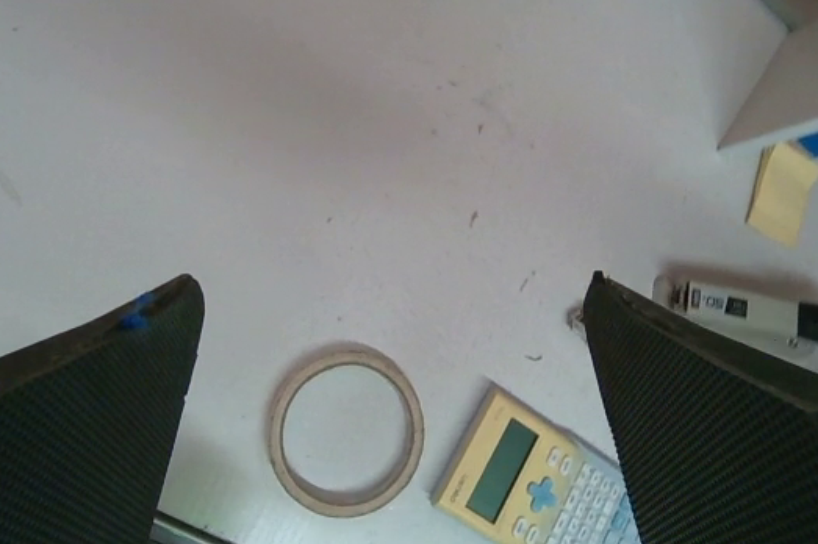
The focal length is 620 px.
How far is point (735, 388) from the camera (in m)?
0.084
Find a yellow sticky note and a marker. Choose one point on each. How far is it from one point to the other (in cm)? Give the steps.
Yellow sticky note: at (785, 185), depth ≈ 49.3 cm
Marker: at (767, 313), depth ≈ 41.8 cm
Gap in the image plane ≈ 11.0 cm
Depth gap = 49.3 − 41.8 = 7.5 cm
Straight-line distance = √(gap in the image plane² + depth gap²) = √(11.0² + 7.5²) = 13.3 cm
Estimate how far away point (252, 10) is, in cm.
38.4
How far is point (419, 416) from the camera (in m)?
0.368
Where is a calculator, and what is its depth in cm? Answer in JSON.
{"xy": [540, 491], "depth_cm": 37.6}
